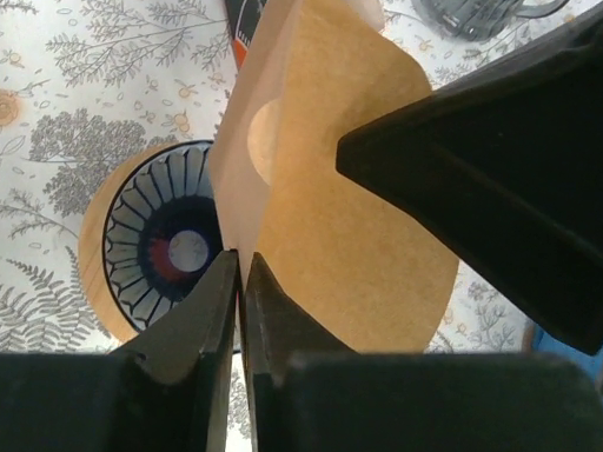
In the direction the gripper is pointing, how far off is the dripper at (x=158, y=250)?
0.073 metres.

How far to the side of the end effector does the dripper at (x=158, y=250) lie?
0.047 metres to the left.

